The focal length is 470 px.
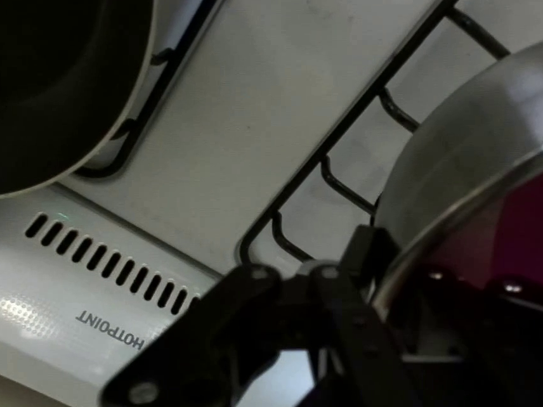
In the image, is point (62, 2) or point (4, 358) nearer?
point (62, 2)

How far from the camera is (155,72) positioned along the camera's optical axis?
297 millimetres

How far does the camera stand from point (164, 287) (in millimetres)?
343

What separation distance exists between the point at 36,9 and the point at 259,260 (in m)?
0.222

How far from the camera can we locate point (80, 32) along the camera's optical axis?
10.00 inches

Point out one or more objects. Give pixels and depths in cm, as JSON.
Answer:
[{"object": "pan", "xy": [58, 100], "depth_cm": 26.7}, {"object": "silver bowl", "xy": [464, 146], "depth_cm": 12.7}]

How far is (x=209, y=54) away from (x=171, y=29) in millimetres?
27

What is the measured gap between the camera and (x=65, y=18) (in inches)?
9.90

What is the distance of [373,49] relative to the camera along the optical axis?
0.909ft

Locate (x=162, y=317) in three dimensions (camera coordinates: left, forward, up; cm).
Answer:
(7.7, 33.1, -8.1)

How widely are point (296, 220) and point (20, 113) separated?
192mm

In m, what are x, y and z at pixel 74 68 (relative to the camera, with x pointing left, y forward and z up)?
(0.110, 0.263, 0.076)

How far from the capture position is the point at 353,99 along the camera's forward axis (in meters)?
0.294

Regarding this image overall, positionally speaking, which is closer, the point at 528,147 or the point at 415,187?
the point at 528,147

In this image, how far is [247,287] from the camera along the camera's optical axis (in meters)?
0.117

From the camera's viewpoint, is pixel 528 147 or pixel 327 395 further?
pixel 528 147

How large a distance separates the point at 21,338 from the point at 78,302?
3.8cm

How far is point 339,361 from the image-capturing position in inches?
3.67
